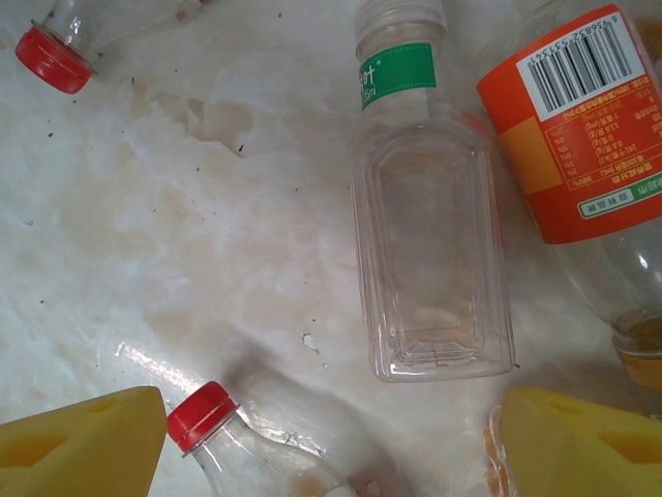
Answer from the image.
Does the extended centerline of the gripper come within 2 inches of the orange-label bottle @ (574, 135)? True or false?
false
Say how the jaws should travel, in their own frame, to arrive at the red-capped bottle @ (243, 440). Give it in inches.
2 inches left; 4 inches down; 3 inches forward
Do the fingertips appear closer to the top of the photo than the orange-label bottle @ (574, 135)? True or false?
false
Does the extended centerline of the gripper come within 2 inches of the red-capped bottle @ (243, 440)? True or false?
false
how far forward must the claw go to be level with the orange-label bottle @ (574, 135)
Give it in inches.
3 inches
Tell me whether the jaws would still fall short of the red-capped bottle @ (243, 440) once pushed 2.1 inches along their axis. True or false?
true
